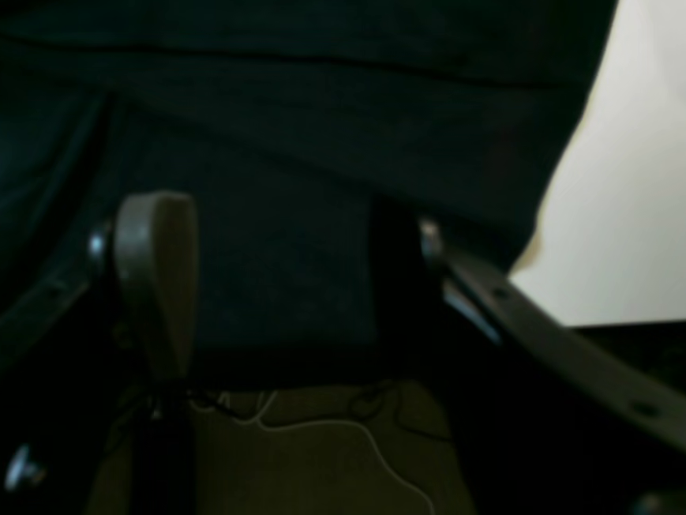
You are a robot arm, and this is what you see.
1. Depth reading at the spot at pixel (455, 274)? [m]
0.087
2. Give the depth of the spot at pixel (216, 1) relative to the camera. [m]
0.180
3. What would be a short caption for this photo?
Gripper over dark fabric
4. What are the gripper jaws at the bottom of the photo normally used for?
They are used to grasp and hold objects.
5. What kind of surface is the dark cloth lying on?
A flat white surface
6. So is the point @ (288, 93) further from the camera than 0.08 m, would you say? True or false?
true
